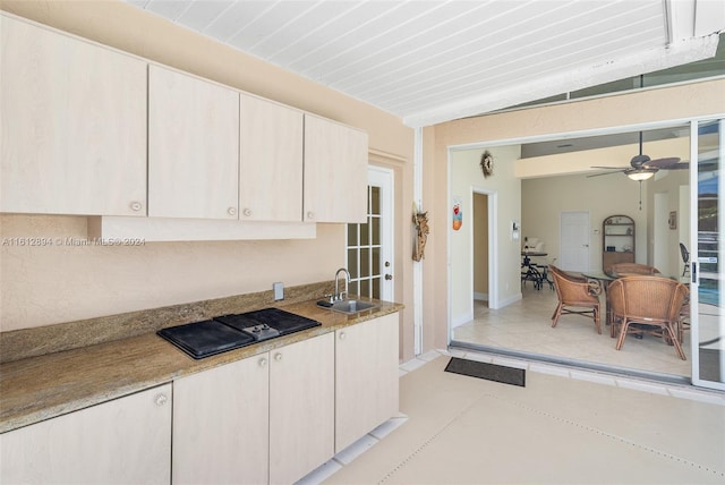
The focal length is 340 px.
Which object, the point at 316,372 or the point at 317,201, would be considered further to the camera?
the point at 317,201

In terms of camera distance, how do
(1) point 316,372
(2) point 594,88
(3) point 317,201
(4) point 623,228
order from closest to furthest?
(1) point 316,372
(3) point 317,201
(2) point 594,88
(4) point 623,228

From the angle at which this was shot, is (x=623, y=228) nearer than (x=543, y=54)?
No

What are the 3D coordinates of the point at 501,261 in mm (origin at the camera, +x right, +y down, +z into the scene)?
(2507, 338, 6184)

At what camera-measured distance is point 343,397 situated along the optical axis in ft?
7.13

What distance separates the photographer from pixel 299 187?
222cm

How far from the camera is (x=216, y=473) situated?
157cm

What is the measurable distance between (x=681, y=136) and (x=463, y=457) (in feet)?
22.8

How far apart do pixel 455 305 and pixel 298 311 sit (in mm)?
3307

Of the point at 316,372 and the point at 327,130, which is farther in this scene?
the point at 327,130

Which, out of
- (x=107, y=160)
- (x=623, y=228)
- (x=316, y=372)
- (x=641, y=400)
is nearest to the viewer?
(x=107, y=160)

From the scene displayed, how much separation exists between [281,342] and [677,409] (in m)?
3.26

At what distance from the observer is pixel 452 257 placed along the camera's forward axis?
491 centimetres

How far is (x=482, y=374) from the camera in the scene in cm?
346

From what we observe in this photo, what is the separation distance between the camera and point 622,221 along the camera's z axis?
8711 millimetres

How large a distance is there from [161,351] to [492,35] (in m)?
2.54

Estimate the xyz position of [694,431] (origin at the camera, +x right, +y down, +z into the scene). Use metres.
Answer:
(2.42, 1.37, 2.49)

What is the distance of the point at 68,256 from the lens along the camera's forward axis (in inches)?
65.5

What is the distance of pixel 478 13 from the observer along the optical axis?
1.86 metres

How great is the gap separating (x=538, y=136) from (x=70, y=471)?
14.2 feet

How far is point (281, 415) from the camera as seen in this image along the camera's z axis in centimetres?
183

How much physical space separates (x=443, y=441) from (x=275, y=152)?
224 cm

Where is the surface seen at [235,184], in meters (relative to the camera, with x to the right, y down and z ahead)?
(-0.71, -0.32, 1.89)
